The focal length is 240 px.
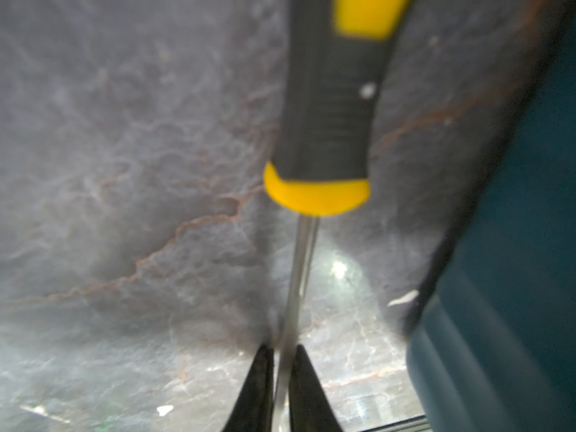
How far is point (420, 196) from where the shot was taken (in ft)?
0.206

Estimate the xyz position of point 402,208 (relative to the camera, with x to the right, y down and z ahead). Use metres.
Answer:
(0.030, -0.002, 0.064)

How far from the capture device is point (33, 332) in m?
0.064

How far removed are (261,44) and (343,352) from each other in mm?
113

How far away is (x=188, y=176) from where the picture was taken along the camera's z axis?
0.047 meters

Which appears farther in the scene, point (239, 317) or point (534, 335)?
point (239, 317)

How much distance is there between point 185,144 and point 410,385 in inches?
7.34

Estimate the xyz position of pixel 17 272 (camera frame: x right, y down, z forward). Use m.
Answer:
(-0.061, 0.012, 0.052)

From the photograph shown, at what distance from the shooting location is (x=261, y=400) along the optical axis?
0.211ft

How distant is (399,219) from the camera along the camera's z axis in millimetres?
66

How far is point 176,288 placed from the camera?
0.065 m

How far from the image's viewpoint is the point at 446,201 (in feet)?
0.214

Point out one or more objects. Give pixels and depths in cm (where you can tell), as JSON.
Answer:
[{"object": "storage box", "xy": [553, 261]}, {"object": "counter", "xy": [86, 187], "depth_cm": 4.4}, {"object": "file", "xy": [325, 111]}]

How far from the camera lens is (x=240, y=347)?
89 millimetres

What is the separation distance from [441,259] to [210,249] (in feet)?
0.240

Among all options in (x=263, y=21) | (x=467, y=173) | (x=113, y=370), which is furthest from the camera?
(x=113, y=370)

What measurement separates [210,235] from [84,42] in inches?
1.48

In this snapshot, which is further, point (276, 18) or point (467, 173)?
point (467, 173)
